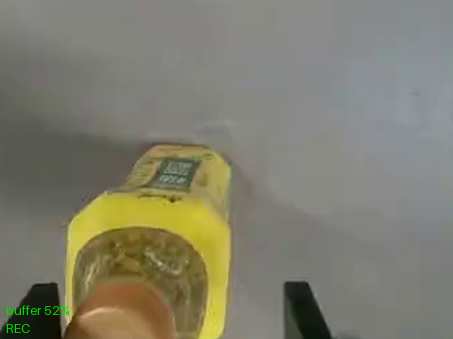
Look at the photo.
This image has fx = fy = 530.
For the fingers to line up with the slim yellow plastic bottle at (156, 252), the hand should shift 0.6 cm left.
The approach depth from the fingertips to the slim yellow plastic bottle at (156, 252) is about 1.1 cm.
